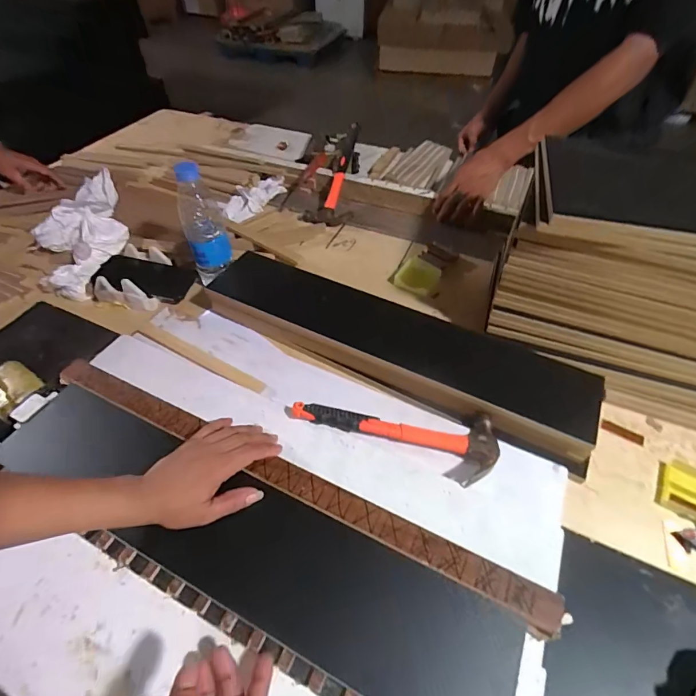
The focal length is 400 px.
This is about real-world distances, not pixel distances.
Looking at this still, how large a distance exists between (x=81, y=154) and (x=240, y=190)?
48.1cm

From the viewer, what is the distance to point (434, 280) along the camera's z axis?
0.711 meters

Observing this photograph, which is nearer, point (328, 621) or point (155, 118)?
point (328, 621)

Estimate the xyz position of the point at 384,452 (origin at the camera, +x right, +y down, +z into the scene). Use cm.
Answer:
(4.4, 12.5, 47.7)

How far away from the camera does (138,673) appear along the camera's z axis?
1.162 feet

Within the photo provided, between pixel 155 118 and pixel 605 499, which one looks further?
pixel 155 118

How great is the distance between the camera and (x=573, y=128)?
75.1cm

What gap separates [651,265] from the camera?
486mm

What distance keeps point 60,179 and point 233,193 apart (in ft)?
1.241

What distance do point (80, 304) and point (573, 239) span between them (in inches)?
29.74

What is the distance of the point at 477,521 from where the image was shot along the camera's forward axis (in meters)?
0.426

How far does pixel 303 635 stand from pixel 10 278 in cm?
75.5

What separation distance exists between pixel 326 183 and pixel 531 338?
0.579 m

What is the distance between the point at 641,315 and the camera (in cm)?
52.7

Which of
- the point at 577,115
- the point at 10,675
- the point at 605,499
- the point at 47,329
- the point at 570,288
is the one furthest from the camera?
the point at 577,115

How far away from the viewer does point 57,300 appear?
683mm

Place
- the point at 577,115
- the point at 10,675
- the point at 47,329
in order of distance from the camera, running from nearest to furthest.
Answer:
the point at 10,675, the point at 47,329, the point at 577,115

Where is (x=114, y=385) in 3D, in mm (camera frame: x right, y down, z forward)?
(-301, 48, 514)

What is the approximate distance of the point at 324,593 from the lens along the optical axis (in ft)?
1.326

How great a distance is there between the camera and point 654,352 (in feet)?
1.782

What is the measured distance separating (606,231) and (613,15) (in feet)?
1.853

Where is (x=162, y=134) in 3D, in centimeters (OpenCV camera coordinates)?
(-48.6, -56.0, 104.4)
